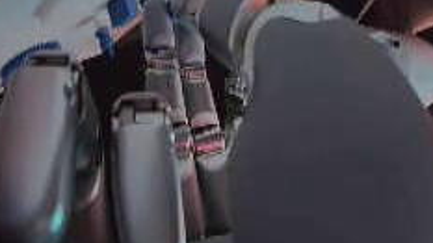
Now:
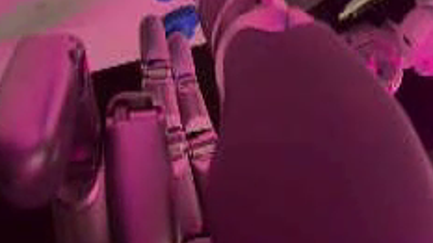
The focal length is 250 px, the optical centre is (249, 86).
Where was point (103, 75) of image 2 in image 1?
out of view
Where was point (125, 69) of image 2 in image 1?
out of view
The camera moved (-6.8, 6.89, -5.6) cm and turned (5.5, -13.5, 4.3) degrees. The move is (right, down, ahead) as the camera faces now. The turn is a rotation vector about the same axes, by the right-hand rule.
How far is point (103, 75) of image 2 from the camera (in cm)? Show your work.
Same point in image 1: out of view, so can't triangulate
Depth ~ 26.0 cm
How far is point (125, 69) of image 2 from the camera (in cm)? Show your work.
Same point in image 1: out of view, so can't triangulate
Depth ~ 28.6 cm
